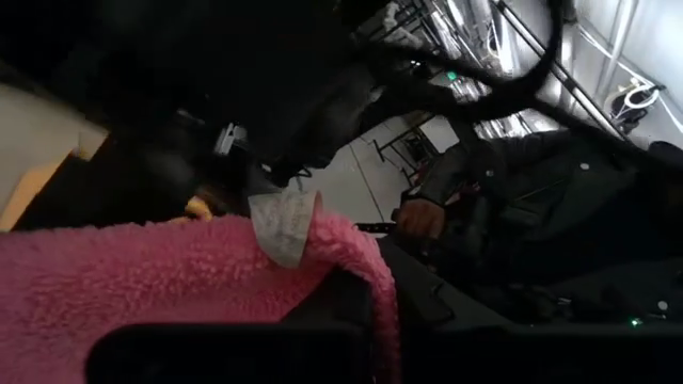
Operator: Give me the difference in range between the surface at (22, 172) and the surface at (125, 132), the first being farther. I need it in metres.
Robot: 0.284
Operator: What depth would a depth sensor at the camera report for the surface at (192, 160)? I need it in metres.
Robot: 0.130
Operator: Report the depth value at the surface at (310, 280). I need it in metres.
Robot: 0.088
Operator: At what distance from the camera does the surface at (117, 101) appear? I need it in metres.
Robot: 0.103
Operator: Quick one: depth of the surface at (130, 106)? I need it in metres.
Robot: 0.105
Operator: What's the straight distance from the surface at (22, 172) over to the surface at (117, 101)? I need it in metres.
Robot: 0.426
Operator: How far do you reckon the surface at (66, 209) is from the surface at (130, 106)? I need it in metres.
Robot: 0.046
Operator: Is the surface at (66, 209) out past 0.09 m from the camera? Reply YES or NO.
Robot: YES
